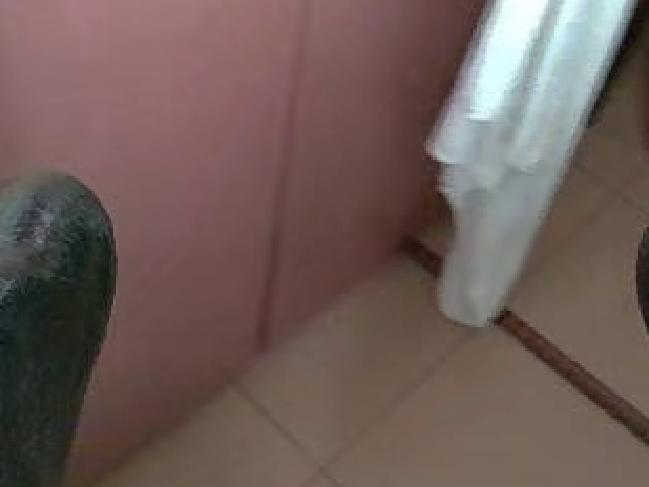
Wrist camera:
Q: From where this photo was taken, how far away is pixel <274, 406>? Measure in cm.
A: 94.2 centimetres
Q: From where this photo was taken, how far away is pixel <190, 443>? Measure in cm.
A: 90.7 centimetres
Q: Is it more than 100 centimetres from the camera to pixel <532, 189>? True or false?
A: false
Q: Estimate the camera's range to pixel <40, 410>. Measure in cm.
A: 7.8 centimetres
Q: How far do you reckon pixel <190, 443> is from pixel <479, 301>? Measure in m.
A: 0.361 metres
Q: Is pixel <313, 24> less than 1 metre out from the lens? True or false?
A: true
